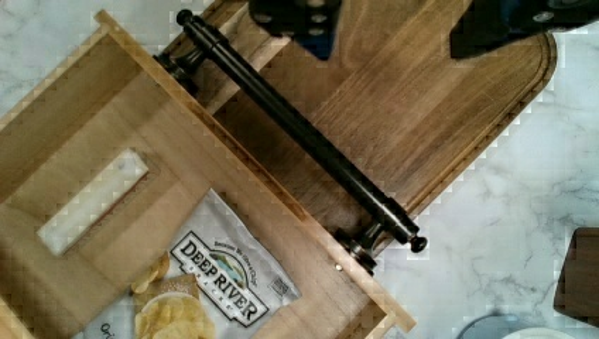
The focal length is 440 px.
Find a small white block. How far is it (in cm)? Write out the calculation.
Position in the image: (92, 202)
Endpoints: (46, 245), (140, 157)
Size in pixels = √((140 - 46)² + (245 - 157)²) = 129 px
True size ≈ 11.3 cm
Distance from the camera = focal length × true size / size in pixels = 440 × 11.3 / 129 = 38.5 cm
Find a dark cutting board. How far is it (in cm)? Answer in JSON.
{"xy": [424, 106], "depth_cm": 44.7}
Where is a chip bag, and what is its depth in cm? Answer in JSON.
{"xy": [204, 290], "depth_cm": 38.6}
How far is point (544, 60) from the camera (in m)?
0.449
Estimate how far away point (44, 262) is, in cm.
42.7
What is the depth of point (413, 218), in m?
0.431
